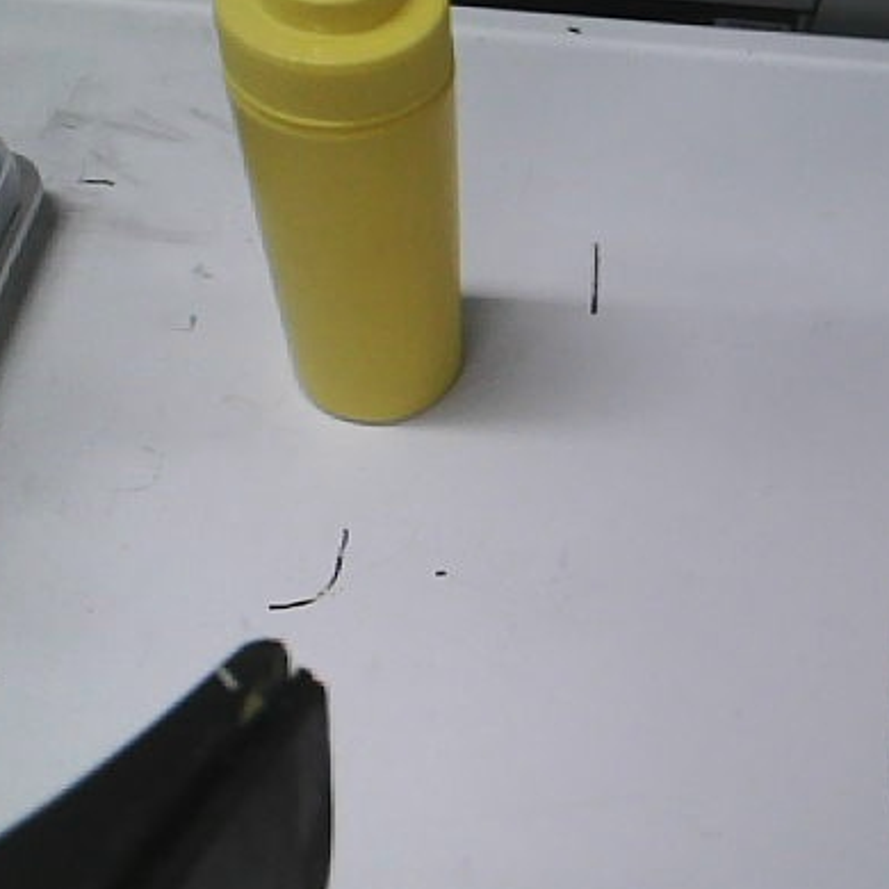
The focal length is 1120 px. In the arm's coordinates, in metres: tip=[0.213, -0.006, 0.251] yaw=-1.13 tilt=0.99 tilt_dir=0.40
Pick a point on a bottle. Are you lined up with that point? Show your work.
Bottle: pixel (333, 33)
Where the gripper would land if it went straight down: below the picture
Gap right in the picture: about -0.063 m
Gap up in the picture: about 0.198 m
Picture right, in the arm's axes = (cos(yaw), sin(yaw)) = (cos(-1.13), sin(-1.13)) = (0.427, -0.904)
Picture up, in the arm's axes = (-sin(yaw), cos(yaw)) = (0.904, 0.427)
Move = gap right * picture right + gap up * picture up = -0.063 * (0.427, -0.904) + 0.198 * (0.904, 0.427) = (0.152, 0.141) m
Target = tip + move = (0.213, -0.006) + (0.152, 0.141) = (0.365, 0.135) m
Distance to move = sqrt(0.152^2 + 0.141^2) = 0.207 m
Lined up (within 0.02 m)? 0.207 >= 0.02, so no
